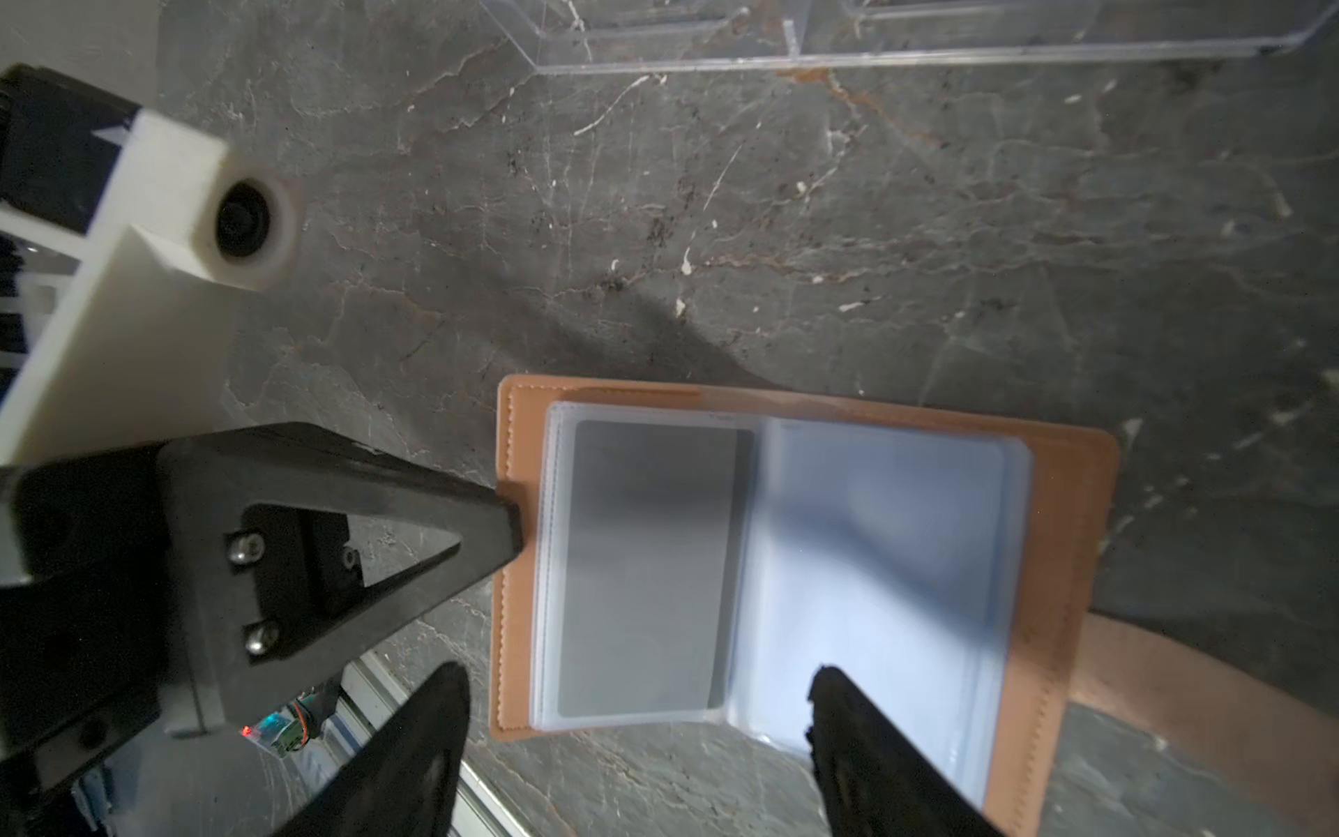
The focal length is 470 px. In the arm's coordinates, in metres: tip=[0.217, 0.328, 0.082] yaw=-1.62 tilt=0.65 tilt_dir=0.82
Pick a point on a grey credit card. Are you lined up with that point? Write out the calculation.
Grey credit card: at (644, 566)
Where the gripper would land, going straight down: (714, 598)
Error right in the picture ≈ -0.015 m
Error up in the picture ≈ 0.010 m
Picture right, in the arm's axes = (cos(yaw), sin(yaw)) = (cos(-1.62), sin(-1.62)) = (-0.049, -0.999)
Picture up, in the arm's axes = (-sin(yaw), cos(yaw)) = (0.999, -0.049)
Move = error right × picture right + error up × picture up = -0.015 × (-0.049, -0.999) + 0.010 × (0.999, -0.049) = (0.011, 0.014) m
Target = tip + move = (0.217, 0.328) + (0.011, 0.014) = (0.228, 0.342) m
Length of the move = √(0.011² + 0.014²) = 0.018 m
Lined up (within 0.02 m)? 0.018 < 0.02, so yes
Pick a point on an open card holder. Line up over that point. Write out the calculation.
Open card holder: at (1072, 521)
Where the gripper would land, going straight down: (714, 598)
Error right in the picture ≈ 0.080 m
Error up in the picture ≈ 0.027 m
Picture right, in the arm's axes = (cos(yaw), sin(yaw)) = (cos(-1.62), sin(-1.62)) = (-0.049, -0.999)
Picture up, in the arm's axes = (-sin(yaw), cos(yaw)) = (0.999, -0.049)
Move = error right × picture right + error up × picture up = 0.080 × (-0.049, -0.999) + 0.027 × (0.999, -0.049) = (0.023, -0.081) m
Target = tip + move = (0.217, 0.328) + (0.023, -0.081) = (0.240, 0.247) m
Length of the move = √(0.023² + (-0.081)²) = 0.084 m
Lined up to begin with (within 0.02 m)? 0.084 ≥ 0.02, so no
